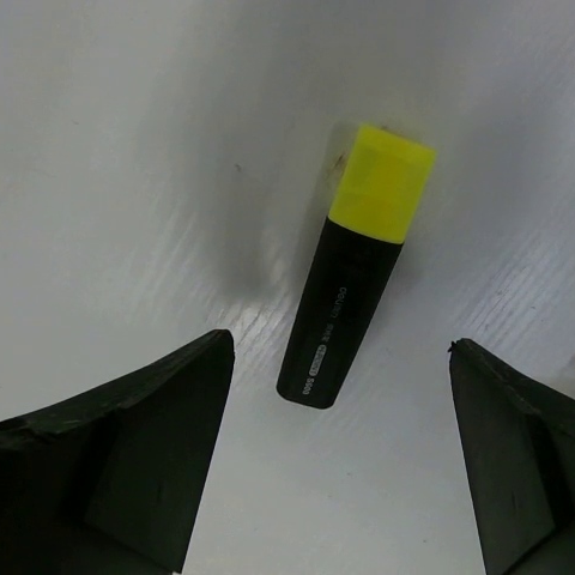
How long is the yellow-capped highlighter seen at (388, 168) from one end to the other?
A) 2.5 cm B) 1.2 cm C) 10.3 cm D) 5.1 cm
C

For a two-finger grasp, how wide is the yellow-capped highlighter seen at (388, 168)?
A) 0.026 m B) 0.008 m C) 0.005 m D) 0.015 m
A

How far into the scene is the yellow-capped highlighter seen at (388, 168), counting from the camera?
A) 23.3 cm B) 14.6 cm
B

